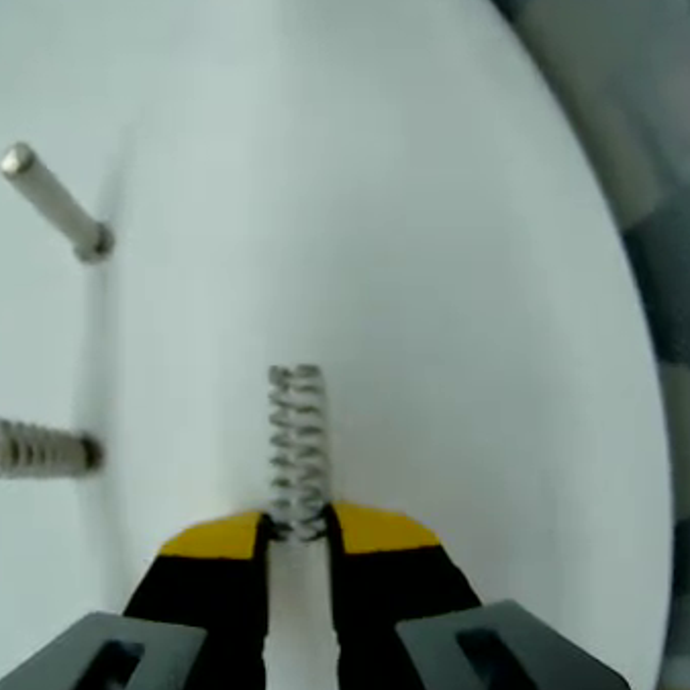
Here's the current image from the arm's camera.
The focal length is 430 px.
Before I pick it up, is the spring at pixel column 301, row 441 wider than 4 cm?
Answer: nope
